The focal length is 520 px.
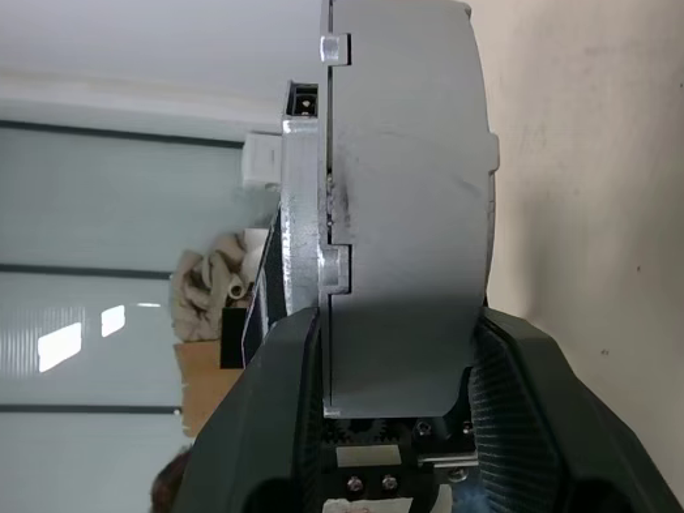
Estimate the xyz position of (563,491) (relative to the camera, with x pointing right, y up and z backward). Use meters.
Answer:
(0.026, -0.028, -0.061)

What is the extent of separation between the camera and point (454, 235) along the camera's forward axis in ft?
0.269

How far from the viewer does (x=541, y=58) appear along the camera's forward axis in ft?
0.748

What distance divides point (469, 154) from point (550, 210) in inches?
6.13

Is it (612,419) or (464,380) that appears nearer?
(612,419)

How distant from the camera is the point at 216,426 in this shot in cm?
6.5

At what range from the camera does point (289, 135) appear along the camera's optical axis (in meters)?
0.093

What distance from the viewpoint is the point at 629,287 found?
180 millimetres

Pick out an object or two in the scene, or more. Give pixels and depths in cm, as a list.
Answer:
- lid (308, 200): 8.9 cm

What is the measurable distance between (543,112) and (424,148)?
6.61 inches

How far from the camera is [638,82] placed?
17.4cm

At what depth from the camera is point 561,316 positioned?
21.7 centimetres

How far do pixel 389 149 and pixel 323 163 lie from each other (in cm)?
1.1

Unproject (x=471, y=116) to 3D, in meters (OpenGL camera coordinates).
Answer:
(0.022, 0.023, -0.086)

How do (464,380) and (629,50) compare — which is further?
(629,50)

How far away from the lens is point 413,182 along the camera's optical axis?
0.082 m

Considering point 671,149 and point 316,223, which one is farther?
point 671,149

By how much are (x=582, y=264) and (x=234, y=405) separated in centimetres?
17.6
